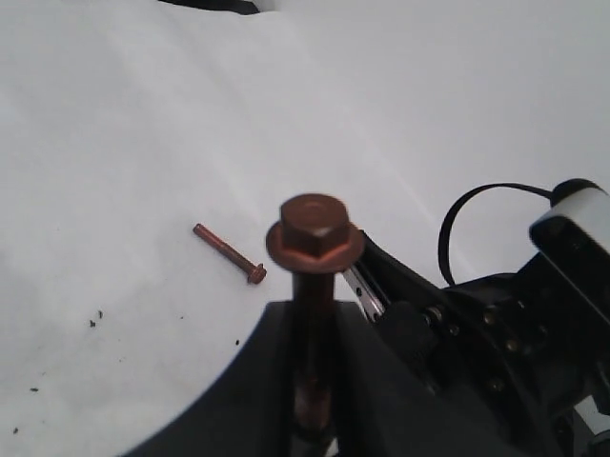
How far is the copper-coloured flanged metal bolt at (315, 235) from where the picture was taken? Use a full sentence.

The depth of the copper-coloured flanged metal bolt at (315, 235) is 3.5 in.

For the point at (212, 300) and the point at (92, 437), which is farther from the camera? Use a full sentence.

From the camera's viewpoint, the farther of the point at (212, 300) and the point at (92, 437) is the point at (212, 300).

Please report the distance between the lens and the point at (272, 247). Use a full sentence.

The point at (272, 247) lies at roughly 3.8 in from the camera.

Along the viewing direction, how far away is the point at (2, 200)? Use a full sentence.

The camera sees the point at (2, 200) at a depth of 11.8 in.

How far do you reckon the point at (224, 349) is from the copper-coloured flanged metal bolt at (315, 235)? Use a full sentence.

The segment joining the point at (224, 349) and the copper-coloured flanged metal bolt at (315, 235) has a length of 11.3 in.

distance from camera to the point at (224, 349)? Use a full sentence.

Relative to the camera, the point at (224, 349) sits at a depth of 13.8 in.

The point at (275, 443) and the point at (455, 298): which one is nearer to the camera? Use a full sentence.

Of the point at (455, 298) and the point at (275, 443), the one nearer the lens is the point at (275, 443).

